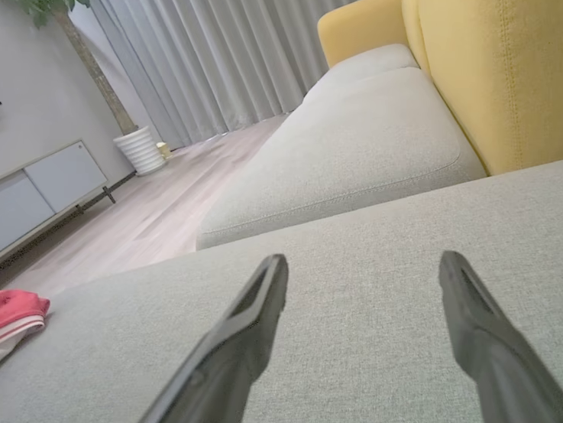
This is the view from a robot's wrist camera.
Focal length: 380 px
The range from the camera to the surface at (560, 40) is 41 cm.
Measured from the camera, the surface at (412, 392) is 21 cm away.
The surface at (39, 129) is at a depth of 317 cm.
